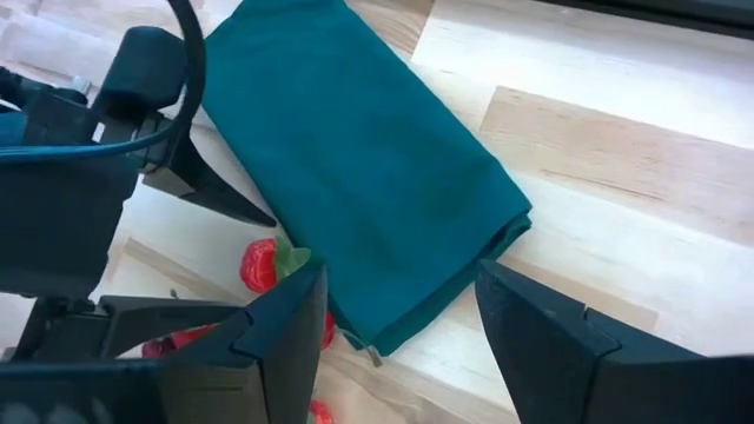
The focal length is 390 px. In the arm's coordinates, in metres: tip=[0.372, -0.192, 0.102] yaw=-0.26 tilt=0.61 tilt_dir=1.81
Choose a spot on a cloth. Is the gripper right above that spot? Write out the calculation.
Cloth: pixel (366, 165)
Spot straight below the gripper: (455, 277)
Error right in the image: about -0.048 m
Error up in the image: about 0.064 m
Image right, in the arm's axes = (cos(yaw), sin(yaw)) = (cos(-0.26), sin(-0.26)) = (0.966, -0.257)
Image up, in the arm's axes = (-sin(yaw), cos(yaw)) = (0.257, 0.966)
Move = error right * image right + error up * image up = -0.048 * (0.966, -0.257) + 0.064 * (0.257, 0.966) = (-0.030, 0.074) m
Goal = tip + move = (0.372, -0.192) + (-0.030, 0.074) = (0.342, -0.118) m
Length of the move = sqrt((-0.030)^2 + 0.074^2) = 0.080 m
Lined up (within 0.02 m)? 0.080 >= 0.02, so no
